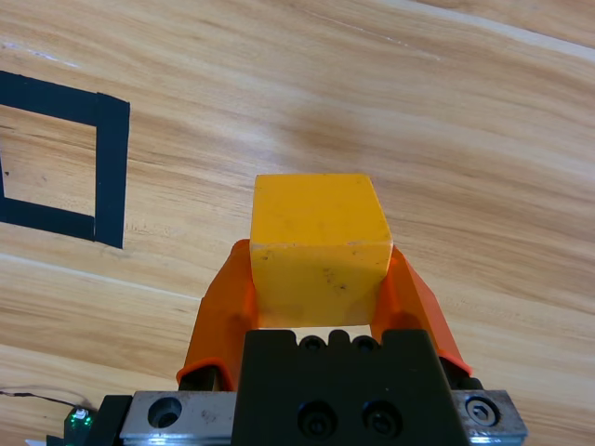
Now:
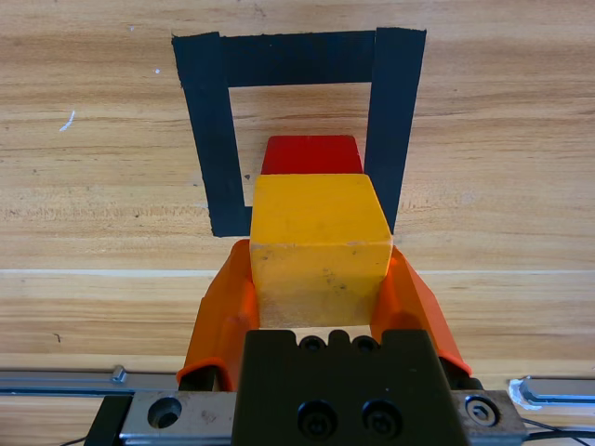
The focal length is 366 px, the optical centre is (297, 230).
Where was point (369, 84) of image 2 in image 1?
[95, 128]
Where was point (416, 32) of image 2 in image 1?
[124, 102]
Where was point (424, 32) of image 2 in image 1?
[129, 103]
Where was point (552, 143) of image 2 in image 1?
[226, 202]
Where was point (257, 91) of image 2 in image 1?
[16, 112]
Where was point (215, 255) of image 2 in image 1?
out of view
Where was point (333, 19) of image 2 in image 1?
[68, 79]
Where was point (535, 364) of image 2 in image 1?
hidden
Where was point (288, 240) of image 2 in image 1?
moved
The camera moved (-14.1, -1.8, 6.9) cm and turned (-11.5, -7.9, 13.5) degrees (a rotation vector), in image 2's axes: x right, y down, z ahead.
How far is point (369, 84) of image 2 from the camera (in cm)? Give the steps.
Same point in image 1: (95, 128)
Lens distortion: small
With the camera's turn undone = (95, 128) rotated by (11.5, 7.9, -13.5) degrees = (120, 100)
Shift in x = 120 - 369 = -249 px
Pixels from centre = 120 - 297 = -177 px
Depth = (focal length × move right - pixels from centre × move ahead) / shift = (366 × (-14.1) - (-177) × 6.9) / (-249) = (-5160.6 - (-1221.3)) / (-249) = -3939.3 / (-249) = 15.8 cm
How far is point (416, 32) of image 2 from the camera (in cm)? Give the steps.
Same point in image 1: (124, 102)
Lens distortion: small
With the camera's turn undone = (124, 102) rotated by (11.5, 7.9, -13.5) degrees = (137, 65)
Shift in x = 137 - 416 = -279 px
Pixels from centre = 137 - 297 = -160 px
Depth = (focal length × move right - pixels from centre × move ahead) / shift = (366 × (-14.1) - (-160) × 6.9) / (-279) = (-5160.6 - (-1104)) / (-279) = -4056.6 / (-279) = 14.5 cm
